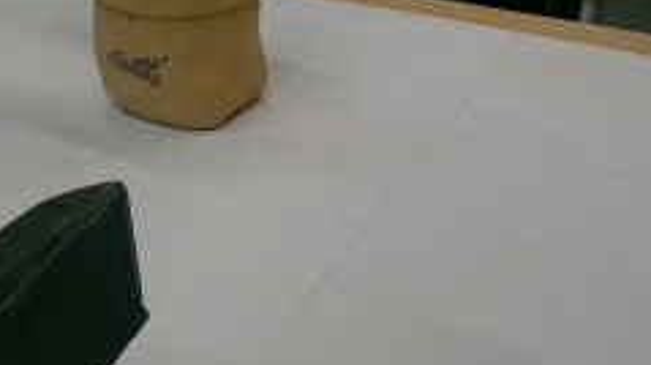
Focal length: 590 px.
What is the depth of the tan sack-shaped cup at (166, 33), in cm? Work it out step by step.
Actual span ≈ 7.9 cm
Edge pixels: (93, 41), (256, 25)
Apparent span = √((256 - 93)² + (41 - 25)²) = 164 px
Distance = focal length × actual span / apparent span = 590 × 7.9 / 164 = 28.4 cm
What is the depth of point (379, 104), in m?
0.319
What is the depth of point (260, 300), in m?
0.202
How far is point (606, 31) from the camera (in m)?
0.448
